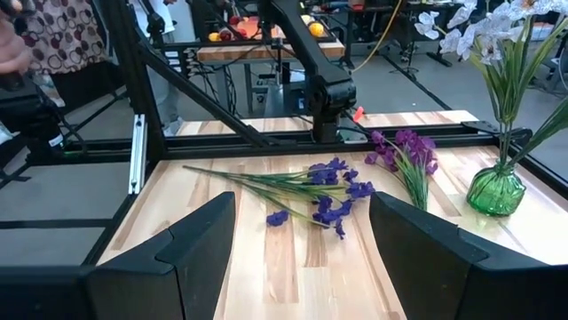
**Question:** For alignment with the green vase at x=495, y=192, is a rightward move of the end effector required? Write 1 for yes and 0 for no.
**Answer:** 1

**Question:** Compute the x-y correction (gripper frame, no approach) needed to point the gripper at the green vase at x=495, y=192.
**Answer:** 31.0 cm right, 14.6 cm down

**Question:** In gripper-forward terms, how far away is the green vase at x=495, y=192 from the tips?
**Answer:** 28.8 cm

